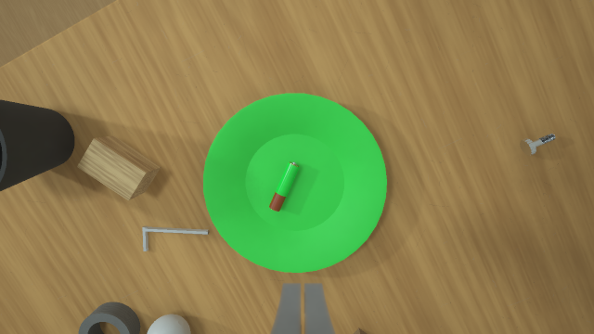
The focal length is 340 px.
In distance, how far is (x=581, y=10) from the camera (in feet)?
0.906

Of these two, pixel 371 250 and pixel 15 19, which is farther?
pixel 15 19

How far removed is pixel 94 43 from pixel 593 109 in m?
0.428

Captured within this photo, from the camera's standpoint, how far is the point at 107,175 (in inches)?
11.07

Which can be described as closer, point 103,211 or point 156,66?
point 156,66

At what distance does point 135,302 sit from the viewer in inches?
13.07

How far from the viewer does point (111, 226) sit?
0.320 meters

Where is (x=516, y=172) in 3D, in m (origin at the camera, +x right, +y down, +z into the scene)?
(0.192, 0.004, 0.299)

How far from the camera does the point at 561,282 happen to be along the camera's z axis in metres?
0.315

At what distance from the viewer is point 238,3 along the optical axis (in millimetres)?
284

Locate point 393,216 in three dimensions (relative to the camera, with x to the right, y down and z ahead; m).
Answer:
(0.088, 0.045, 0.310)

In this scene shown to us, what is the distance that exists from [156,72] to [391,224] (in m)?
0.247

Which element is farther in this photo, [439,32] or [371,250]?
[371,250]

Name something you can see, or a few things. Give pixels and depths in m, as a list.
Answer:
- hex key [168, 230]: 0.314 m
- plate [318, 190]: 0.304 m
- battery [284, 186]: 0.293 m
- cup [32, 142]: 0.250 m
- block [119, 166]: 0.280 m
- bolt [531, 145]: 0.282 m

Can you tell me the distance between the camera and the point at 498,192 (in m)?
0.303

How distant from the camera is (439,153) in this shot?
299mm

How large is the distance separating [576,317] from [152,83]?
44.3cm

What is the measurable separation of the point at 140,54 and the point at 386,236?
270mm
